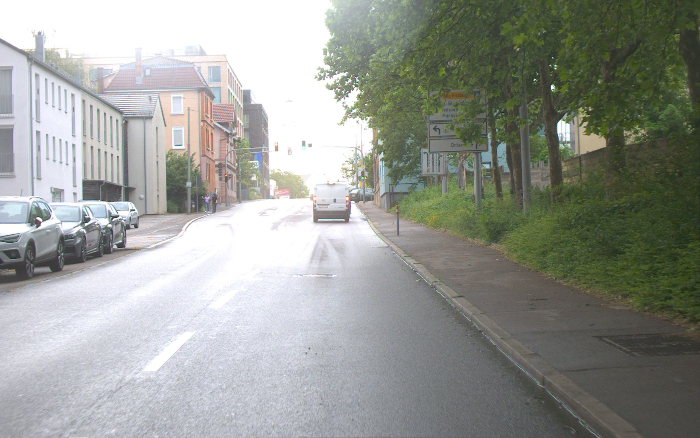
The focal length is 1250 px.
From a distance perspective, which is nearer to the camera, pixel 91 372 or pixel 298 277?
pixel 91 372

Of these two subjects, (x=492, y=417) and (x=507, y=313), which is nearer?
(x=492, y=417)

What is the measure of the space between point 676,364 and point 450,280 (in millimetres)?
11001

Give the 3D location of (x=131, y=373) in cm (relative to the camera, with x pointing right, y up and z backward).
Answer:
(-184, -134, -1062)

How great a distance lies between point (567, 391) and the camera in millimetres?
9360

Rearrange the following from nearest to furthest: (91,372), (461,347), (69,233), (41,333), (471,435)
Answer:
(471,435), (91,372), (461,347), (41,333), (69,233)

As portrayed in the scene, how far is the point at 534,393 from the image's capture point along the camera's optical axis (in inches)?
387

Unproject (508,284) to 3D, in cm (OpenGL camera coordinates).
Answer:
(251, -109, -1955)

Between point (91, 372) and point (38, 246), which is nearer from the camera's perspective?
point (91, 372)

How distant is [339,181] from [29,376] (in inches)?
2342

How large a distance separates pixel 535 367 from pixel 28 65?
50544mm

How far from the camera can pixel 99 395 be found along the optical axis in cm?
957

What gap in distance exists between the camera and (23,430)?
26.8 ft

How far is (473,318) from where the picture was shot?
51.3 feet

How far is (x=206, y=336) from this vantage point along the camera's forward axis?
534 inches

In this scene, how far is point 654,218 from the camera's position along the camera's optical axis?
1847 cm

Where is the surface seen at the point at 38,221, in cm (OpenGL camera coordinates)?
(-589, -12, -2383)

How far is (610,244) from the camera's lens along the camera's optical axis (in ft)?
59.7

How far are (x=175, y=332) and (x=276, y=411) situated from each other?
5.02 metres

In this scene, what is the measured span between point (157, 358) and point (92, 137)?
197 feet

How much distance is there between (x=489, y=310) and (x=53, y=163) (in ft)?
156

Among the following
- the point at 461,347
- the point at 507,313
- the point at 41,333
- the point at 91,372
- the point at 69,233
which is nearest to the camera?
the point at 91,372

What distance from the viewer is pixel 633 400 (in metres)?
8.66
